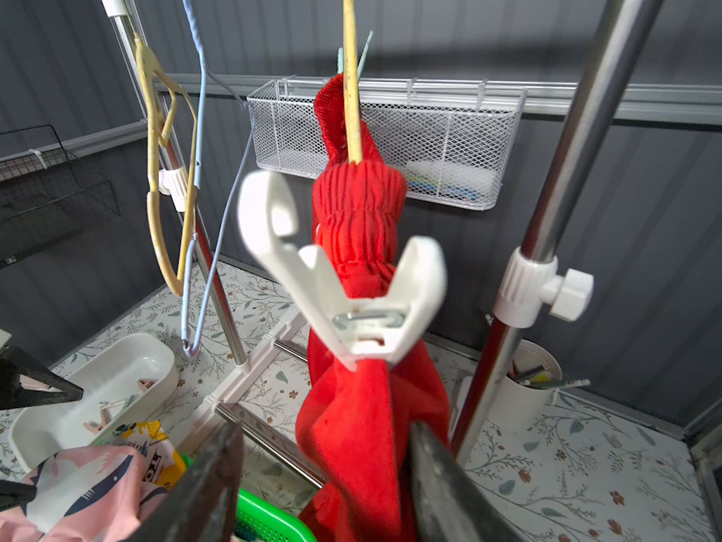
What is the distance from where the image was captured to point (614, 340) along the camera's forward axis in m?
0.546

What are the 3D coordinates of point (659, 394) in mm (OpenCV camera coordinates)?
(485, 188, 560)

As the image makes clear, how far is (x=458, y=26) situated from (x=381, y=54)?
11.2 centimetres

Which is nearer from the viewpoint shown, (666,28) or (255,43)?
(666,28)

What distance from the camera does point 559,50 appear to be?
388 millimetres

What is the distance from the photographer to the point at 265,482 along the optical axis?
460 mm

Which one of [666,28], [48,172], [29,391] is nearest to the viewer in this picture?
[29,391]

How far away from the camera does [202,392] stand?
1.875ft

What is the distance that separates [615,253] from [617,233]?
30mm

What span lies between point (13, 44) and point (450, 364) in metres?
1.007

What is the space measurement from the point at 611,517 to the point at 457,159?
498 millimetres

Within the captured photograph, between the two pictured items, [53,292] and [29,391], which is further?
[53,292]

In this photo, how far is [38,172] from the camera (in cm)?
55.0

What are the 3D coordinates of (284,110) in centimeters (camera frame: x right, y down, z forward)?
(-12.6, -24.1, 47.5)

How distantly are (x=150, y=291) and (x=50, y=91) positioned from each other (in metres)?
0.498

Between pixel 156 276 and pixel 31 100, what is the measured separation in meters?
0.464

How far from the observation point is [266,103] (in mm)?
477

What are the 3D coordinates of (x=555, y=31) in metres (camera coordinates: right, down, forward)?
(0.226, -0.262, 0.379)

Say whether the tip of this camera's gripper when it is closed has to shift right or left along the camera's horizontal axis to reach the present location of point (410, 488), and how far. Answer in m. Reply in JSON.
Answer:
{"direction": "right", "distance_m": 0.024}

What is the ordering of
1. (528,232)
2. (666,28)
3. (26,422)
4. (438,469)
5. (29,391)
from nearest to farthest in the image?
(438,469), (528,232), (29,391), (666,28), (26,422)

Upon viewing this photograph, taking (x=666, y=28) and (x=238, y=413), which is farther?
(x=238, y=413)

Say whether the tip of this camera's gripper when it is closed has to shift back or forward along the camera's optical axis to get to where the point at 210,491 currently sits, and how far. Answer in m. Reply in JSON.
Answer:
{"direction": "back", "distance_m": 0.031}

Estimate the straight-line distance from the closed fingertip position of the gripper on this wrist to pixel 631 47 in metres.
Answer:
0.185

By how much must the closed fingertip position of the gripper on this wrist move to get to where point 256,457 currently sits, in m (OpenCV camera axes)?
(-0.163, 0.236, 0.390)

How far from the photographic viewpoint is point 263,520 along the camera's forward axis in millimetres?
351

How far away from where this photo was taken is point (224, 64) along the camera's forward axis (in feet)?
1.956

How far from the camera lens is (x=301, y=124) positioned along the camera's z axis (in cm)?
47.6
